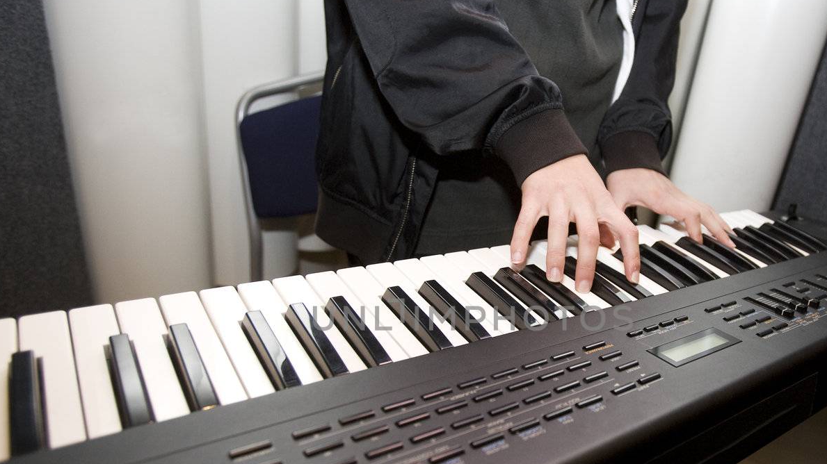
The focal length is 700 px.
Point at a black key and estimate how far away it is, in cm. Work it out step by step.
Location: (26, 404)
Endpoints: (24, 351), (28, 452)
Size in pixels = sqrt((28 - 24)**2 + (452 - 351)**2) = 101 px
Real size ~ 7.0 cm
Depth = focal length * real size / size in pixels = 700 * 7.0 / 101 = 48.5 cm
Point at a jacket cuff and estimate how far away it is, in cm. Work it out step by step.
Location: (537, 143)
Endpoints: (501, 156), (574, 130)
Size in pixels = sqrt((574 - 501)**2 + (156 - 130)**2) = 77 px
Real size ~ 8.9 cm
Depth = focal length * real size / size in pixels = 700 * 8.9 / 77 = 80.9 cm
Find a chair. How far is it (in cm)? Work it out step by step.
Location: (278, 155)
Endpoints: (258, 280), (289, 80)
Size in pixels = sqrt((289 - 258)**2 + (280 - 80)**2) = 202 px
Real size ~ 38.4 cm
Depth = focal length * real size / size in pixels = 700 * 38.4 / 202 = 133.1 cm
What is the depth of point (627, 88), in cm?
112.2
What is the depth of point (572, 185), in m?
0.793
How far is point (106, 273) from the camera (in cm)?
139.3
